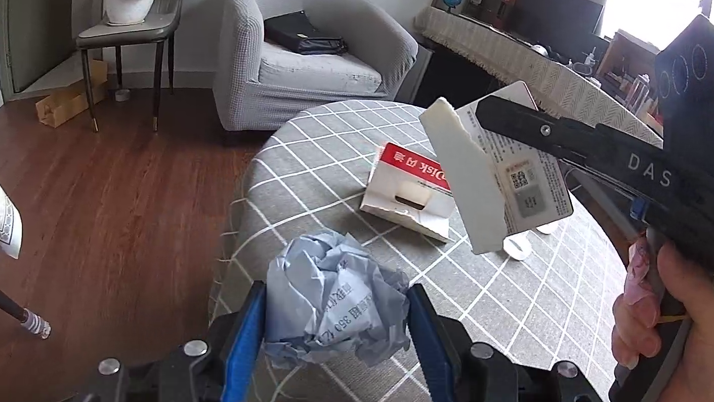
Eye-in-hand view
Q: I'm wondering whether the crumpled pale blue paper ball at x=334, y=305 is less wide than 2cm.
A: no
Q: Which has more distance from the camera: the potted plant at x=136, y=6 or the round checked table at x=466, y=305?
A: the potted plant
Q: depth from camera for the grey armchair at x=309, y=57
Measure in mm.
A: I'd say 1039mm.
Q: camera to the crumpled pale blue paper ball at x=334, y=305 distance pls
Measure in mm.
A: Approximately 97mm.
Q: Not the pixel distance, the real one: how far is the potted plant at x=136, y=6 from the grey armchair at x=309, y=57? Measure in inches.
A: My estimate is 29.6in.
